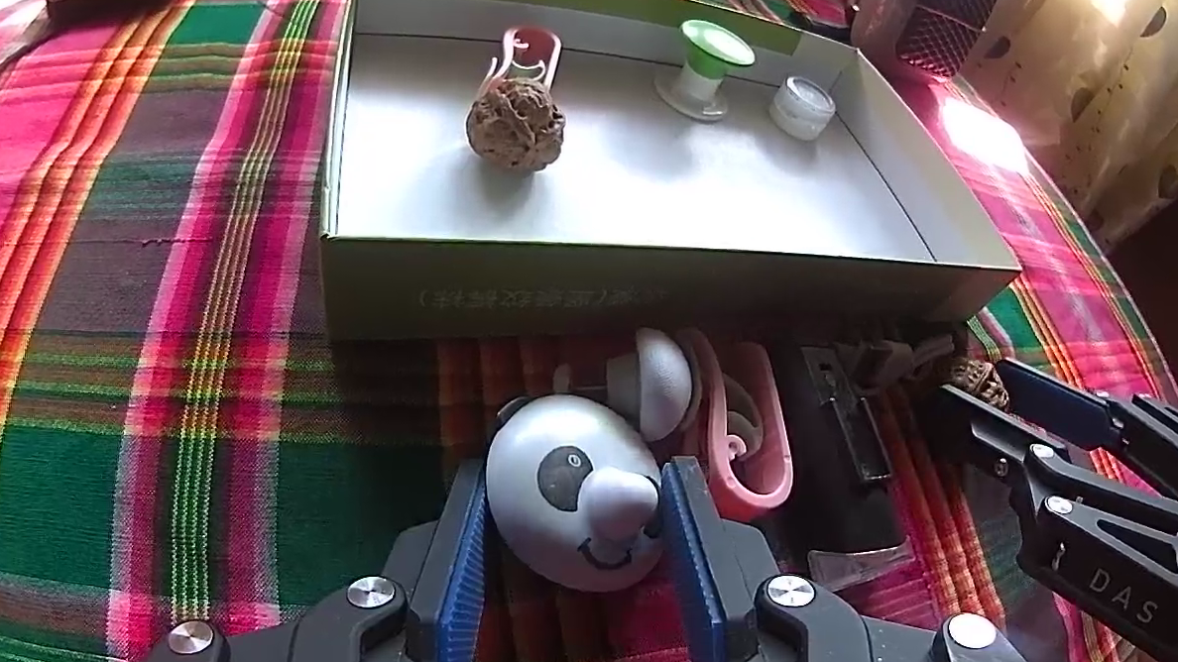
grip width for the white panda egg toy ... 32 millimetres
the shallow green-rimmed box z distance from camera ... 196 millimetres
